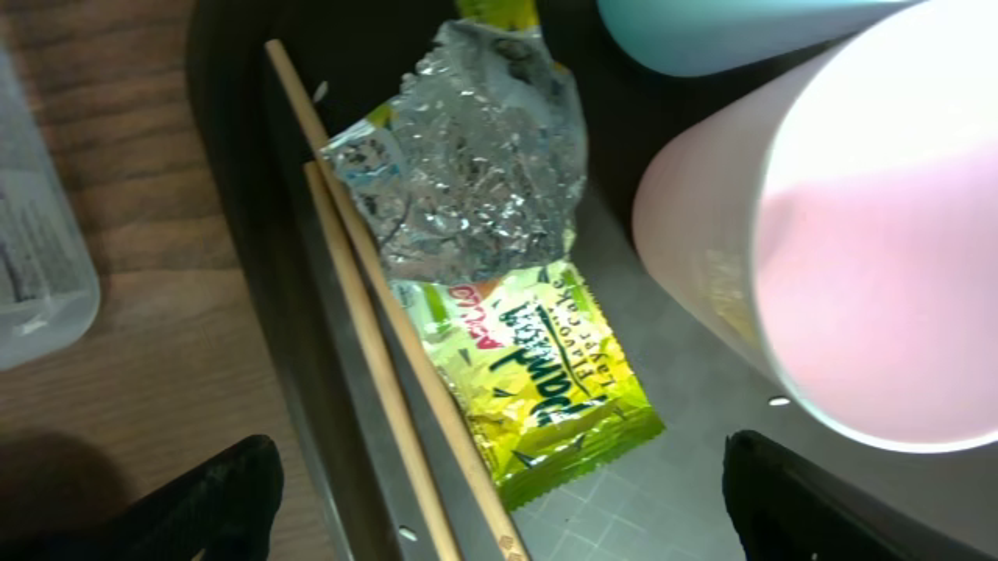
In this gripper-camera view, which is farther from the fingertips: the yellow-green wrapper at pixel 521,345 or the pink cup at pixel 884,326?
the pink cup
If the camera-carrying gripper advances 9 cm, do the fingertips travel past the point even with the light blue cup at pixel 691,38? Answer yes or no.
yes
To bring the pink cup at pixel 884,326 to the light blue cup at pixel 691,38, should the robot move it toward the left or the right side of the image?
left
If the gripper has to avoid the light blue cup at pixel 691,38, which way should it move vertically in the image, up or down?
down
